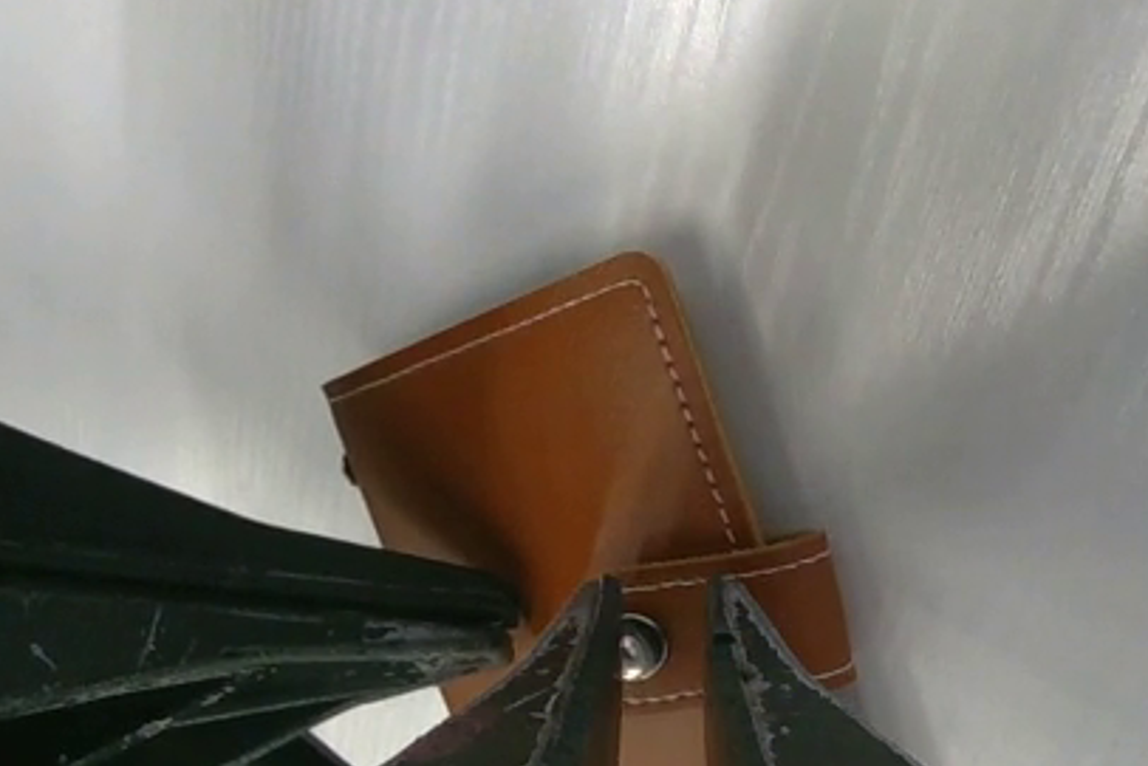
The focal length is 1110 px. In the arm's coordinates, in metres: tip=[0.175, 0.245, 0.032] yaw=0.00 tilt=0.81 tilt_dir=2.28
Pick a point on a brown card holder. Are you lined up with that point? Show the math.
Brown card holder: pixel (535, 445)
Where the gripper would land if lowered straight down: (688, 588)
Error right in the picture ~ -0.029 m
Error up in the picture ~ 0.015 m
Picture right, in the arm's axes = (cos(yaw), sin(yaw)) = (cos(0.00), sin(0.00)) = (1.000, 0.000)
Picture up, in the arm's axes = (-sin(yaw), cos(yaw)) = (0.000, 1.000)
Move = error right * picture right + error up * picture up = -0.029 * (1.000, 0.000) + 0.015 * (0.000, 1.000) = (-0.029, 0.015) m
Goal = tip + move = (0.175, 0.245) + (-0.029, 0.015) = (0.146, 0.260) m
Distance to move = sqrt((-0.029)**2 + 0.015**2) = 0.033 m
Lined up (within 0.02 m)? 0.033 >= 0.02, so no
